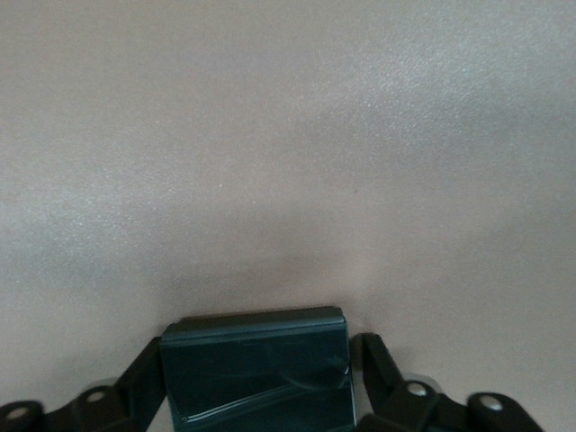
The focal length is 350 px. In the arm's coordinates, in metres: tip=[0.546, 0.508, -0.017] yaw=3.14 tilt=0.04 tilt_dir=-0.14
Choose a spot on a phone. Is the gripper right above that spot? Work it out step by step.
Phone: pixel (256, 379)
Where the gripper would land: (267, 344)
Error right in the picture ≈ -0.001 m
Error up in the picture ≈ 0.004 m
Picture right, in the arm's axes = (cos(yaw), sin(yaw)) = (cos(3.14), sin(3.14)) = (-1.000, 0.002)
Picture up, in the arm's axes = (-sin(yaw), cos(yaw)) = (-0.002, -1.000)
Move = error right * picture right + error up * picture up = -0.001 * (-1.000, 0.002) + 0.004 * (-0.002, -1.000) = (0.001, -0.004) m
Target = tip + move = (0.546, 0.508) + (0.001, -0.004) = (0.547, 0.504) m
Distance to move = sqrt(0.001^2 + (-0.004)^2) = 0.004 m
Lined up (within 0.02 m)? 0.004 < 0.02, so yes
